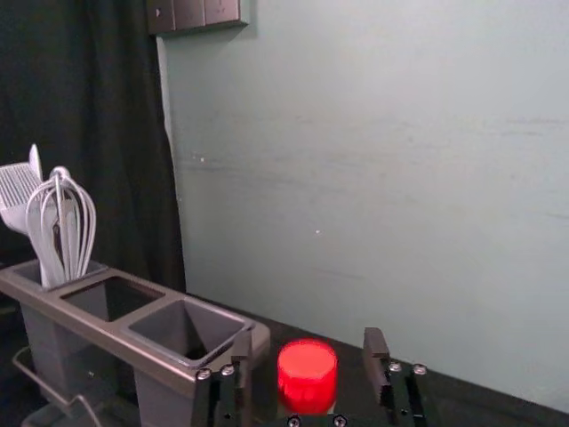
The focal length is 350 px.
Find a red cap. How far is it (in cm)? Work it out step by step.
Location: (307, 362)
Edge pixels: (277, 377), (336, 377)
Size in pixels = 336 - 277 = 59 px
Physical size: about 2.8 cm
Distance = focal length * physical size / size in pixels = 350 * 2.8 / 59 = 16.6 cm
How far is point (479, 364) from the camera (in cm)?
67.3
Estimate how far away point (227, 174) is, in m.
0.856
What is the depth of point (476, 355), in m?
0.671
